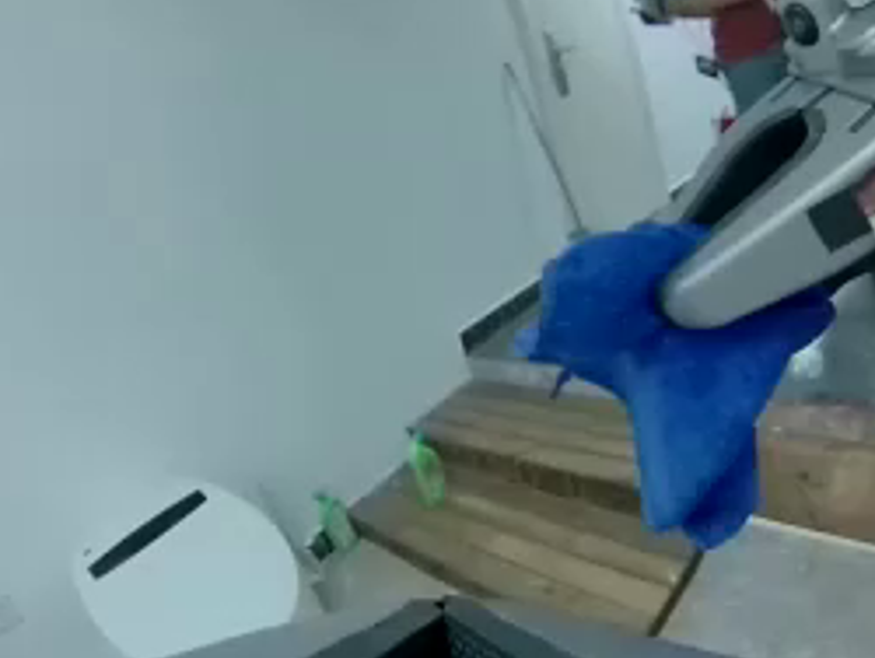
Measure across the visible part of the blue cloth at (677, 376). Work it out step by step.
Real size ≈ 9.4 cm
Opposite edges: (536, 316), (761, 413)
Apparent size = √((761 - 536)² + (413 - 316)²) = 245 px
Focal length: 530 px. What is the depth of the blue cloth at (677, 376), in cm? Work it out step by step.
Distance from the camera = focal length × real size / apparent size = 530 × 9.4 / 245 = 20.3 cm
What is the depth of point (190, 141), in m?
1.309
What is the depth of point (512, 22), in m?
2.167
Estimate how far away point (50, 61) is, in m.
1.053
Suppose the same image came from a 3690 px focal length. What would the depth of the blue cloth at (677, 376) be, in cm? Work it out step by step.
Distance from the camera = focal length × real size / apparent size = 3690 × 9.4 / 245 = 141.6 cm
